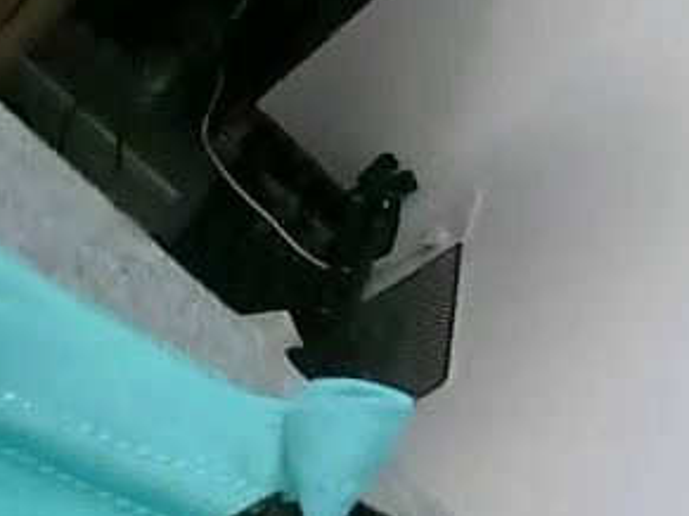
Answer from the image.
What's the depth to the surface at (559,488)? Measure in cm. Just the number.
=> 79.9
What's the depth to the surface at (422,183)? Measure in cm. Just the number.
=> 124.7
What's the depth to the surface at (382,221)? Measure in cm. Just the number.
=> 130.7
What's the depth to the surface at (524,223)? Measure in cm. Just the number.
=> 105.0
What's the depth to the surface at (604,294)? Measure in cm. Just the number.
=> 89.8
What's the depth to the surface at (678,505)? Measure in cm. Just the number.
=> 71.0
